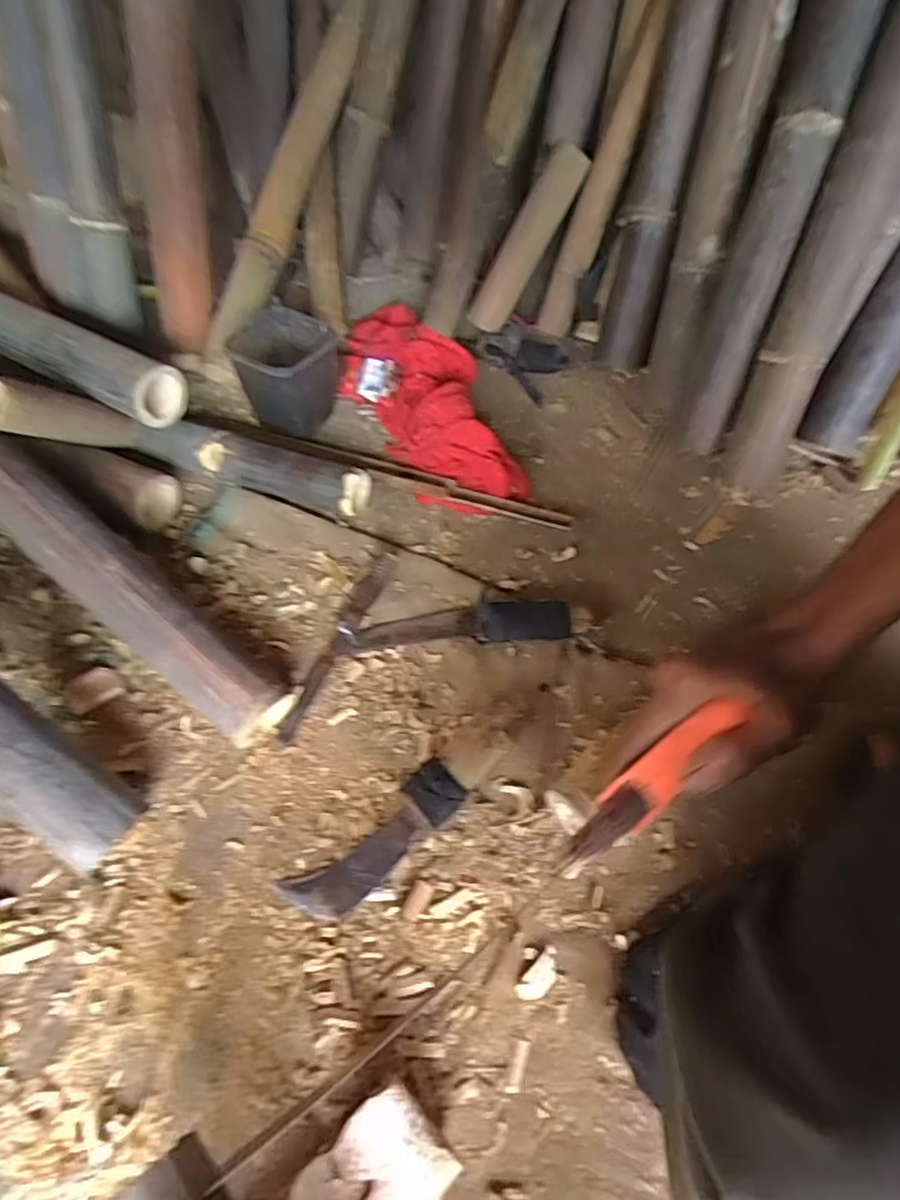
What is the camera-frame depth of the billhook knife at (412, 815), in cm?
55.6
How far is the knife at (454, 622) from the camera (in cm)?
68.0
